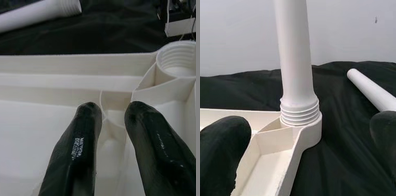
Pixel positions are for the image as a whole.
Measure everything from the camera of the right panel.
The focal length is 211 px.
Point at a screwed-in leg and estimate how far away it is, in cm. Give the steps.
Position in the image: (293, 46)
Endpoints: (279, 52), (310, 50)
Span in the image = √((310 - 279)² + (52 - 50)²) = 31 px
True span ≈ 3.4 cm
Distance = focal length × true span / span in the image = 211 × 3.4 / 31 = 23.1 cm
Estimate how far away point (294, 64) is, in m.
0.23
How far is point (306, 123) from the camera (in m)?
0.25
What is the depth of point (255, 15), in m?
0.49
